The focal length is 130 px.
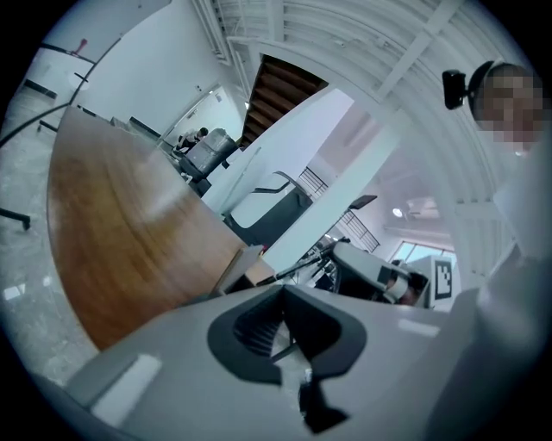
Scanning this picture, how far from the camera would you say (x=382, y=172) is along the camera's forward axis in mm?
4833

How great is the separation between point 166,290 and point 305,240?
2.956 ft

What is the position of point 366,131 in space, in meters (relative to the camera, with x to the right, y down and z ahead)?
(3.334, -3.363, 3.763)

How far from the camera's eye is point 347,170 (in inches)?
37.91

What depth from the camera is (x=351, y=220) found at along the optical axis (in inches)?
258.88

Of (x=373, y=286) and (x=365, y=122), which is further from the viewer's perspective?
(x=365, y=122)

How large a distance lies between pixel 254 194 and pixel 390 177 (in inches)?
254.55

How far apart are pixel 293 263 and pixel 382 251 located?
794.3cm

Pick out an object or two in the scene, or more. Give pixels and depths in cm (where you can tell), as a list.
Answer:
- pen [304,263]: 17.5 cm
- holder [246,268]

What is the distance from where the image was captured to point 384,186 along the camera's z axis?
5.20 meters

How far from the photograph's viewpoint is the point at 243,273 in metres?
0.21

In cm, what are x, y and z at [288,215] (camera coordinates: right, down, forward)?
(11.0, -5.1, 138.6)

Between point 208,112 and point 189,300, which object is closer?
point 189,300

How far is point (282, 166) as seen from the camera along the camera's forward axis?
7.125 feet

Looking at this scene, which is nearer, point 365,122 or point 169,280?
point 169,280

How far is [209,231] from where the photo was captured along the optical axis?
1.444 ft

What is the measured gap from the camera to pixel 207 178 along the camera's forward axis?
75.37 inches

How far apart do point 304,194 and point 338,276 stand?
4.259 ft
